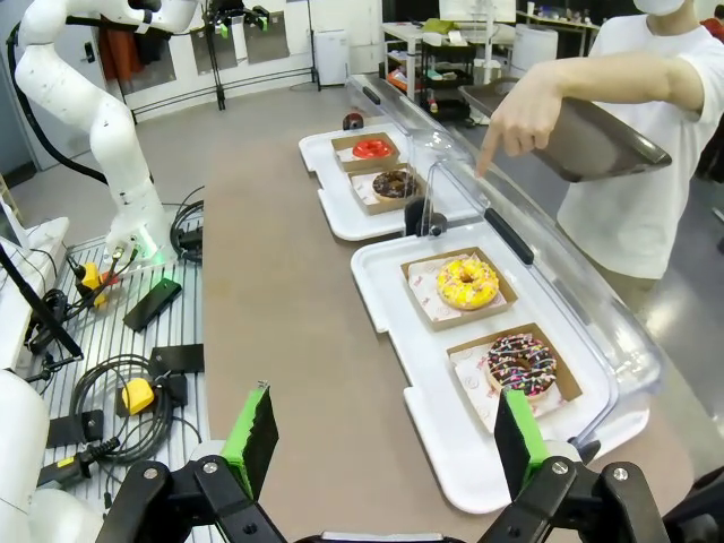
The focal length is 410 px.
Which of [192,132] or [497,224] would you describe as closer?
[497,224]

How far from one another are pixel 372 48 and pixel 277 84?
1.147 m

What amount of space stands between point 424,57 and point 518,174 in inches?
49.40

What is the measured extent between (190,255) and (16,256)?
580 mm

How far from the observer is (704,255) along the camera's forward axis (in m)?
2.009

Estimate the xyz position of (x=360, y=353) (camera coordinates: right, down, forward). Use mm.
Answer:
(-11, 103, 572)

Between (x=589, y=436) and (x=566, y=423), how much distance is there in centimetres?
10.3

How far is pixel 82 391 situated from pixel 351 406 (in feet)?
1.884

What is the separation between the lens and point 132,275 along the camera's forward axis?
92.4 centimetres

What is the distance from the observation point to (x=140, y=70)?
3.368 metres

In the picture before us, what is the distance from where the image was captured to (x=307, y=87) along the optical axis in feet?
13.164

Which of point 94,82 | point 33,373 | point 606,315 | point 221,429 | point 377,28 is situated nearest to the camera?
point 606,315

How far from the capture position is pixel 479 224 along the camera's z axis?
735 mm

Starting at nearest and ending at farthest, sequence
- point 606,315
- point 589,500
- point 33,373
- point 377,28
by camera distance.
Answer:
point 589,500 < point 606,315 < point 33,373 < point 377,28

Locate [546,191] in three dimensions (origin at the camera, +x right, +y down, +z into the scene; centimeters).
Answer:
(119.6, -59.0, 252.6)

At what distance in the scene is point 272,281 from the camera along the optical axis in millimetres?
684

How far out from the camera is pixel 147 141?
10.917 feet

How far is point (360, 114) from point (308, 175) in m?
0.252

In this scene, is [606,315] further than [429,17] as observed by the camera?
No

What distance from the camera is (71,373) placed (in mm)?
713

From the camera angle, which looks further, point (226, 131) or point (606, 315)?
point (226, 131)

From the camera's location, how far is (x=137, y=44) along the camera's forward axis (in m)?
3.189

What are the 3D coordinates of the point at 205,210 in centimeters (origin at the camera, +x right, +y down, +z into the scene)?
(-36.1, -15.4, 85.6)
